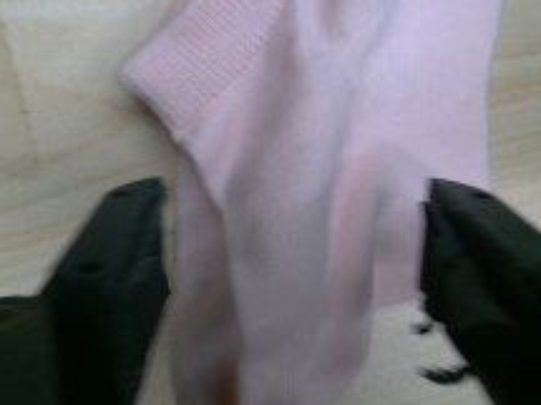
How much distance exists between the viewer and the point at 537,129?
13.8 cm

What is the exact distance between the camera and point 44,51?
0.395 feet

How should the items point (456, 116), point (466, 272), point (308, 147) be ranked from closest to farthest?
point (466, 272)
point (308, 147)
point (456, 116)

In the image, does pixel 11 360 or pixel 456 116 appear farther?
pixel 456 116

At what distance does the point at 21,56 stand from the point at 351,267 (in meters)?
0.086

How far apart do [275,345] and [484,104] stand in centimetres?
7.7

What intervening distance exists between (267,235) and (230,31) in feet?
0.166

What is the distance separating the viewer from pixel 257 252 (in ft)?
0.322

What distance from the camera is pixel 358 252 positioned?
10.8 cm

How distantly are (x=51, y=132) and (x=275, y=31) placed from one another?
55 millimetres

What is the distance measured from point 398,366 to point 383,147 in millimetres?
56

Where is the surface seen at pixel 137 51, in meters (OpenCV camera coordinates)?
(-0.030, -0.034, 0.122)

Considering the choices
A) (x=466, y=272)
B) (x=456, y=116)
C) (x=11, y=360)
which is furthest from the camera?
(x=456, y=116)

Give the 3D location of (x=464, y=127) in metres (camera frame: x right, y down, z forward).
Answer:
(0.045, -0.018, 0.130)

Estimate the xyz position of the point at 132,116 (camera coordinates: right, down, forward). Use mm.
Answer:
(-32, -20, 124)

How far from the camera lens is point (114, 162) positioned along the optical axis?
12.4 centimetres

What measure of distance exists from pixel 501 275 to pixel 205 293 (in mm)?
54

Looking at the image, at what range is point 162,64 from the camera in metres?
0.121

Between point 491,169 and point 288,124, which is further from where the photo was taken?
point 491,169

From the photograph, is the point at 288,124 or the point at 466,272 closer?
the point at 466,272

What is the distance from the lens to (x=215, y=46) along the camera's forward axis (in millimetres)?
121

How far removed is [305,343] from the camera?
101mm

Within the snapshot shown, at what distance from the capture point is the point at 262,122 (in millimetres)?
119
